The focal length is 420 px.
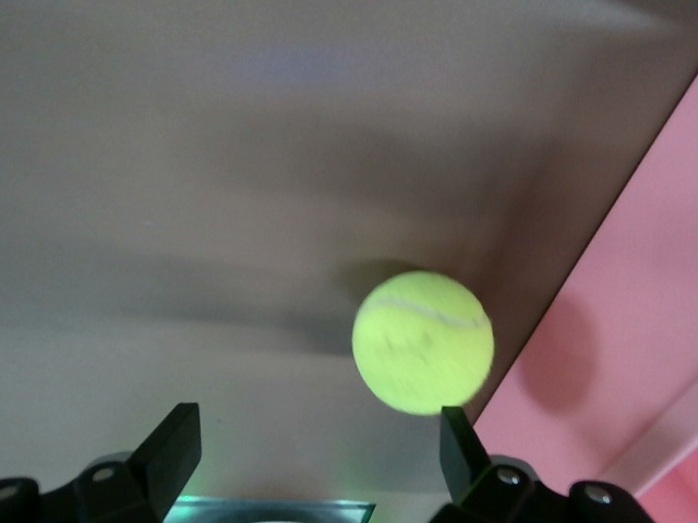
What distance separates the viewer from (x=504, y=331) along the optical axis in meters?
0.249

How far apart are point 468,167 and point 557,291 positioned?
100 millimetres

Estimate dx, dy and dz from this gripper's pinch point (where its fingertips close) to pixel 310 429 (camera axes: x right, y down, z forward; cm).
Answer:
(-1.7, 5.2, 11.8)

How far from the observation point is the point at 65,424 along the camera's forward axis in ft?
0.820

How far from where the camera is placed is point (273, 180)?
0.178m

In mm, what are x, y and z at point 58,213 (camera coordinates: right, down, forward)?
(-123, -21, 175)

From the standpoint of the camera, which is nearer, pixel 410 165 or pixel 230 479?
pixel 410 165

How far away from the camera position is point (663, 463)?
0.527 ft

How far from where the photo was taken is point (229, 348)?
23.0 cm

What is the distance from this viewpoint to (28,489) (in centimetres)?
10.1

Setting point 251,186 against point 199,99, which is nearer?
point 199,99

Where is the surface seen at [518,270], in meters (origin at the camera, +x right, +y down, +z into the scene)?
(0.088, 0.004, 0.223)

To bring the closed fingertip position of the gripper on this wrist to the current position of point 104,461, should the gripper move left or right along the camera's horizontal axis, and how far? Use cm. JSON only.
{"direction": "left", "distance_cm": 5.6}

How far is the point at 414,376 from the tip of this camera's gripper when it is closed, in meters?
0.045

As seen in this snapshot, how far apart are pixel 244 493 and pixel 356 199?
25.6 centimetres

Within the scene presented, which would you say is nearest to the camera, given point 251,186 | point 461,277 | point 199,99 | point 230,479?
point 199,99

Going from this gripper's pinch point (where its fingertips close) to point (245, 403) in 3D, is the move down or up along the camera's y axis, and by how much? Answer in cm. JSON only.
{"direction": "down", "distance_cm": 2.7}

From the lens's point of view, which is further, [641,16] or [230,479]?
[230,479]

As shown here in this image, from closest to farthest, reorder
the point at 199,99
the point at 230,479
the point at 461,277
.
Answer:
1. the point at 199,99
2. the point at 461,277
3. the point at 230,479

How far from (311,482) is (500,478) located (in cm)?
25.4

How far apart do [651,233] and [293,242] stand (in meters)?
0.158

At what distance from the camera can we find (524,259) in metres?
0.220

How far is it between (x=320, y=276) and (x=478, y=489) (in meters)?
0.128

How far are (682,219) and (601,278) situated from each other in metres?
0.046

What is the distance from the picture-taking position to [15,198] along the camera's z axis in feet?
0.555

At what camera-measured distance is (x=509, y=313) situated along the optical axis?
240 mm

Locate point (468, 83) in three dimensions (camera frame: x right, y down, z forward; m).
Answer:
(0.046, -0.071, 0.165)
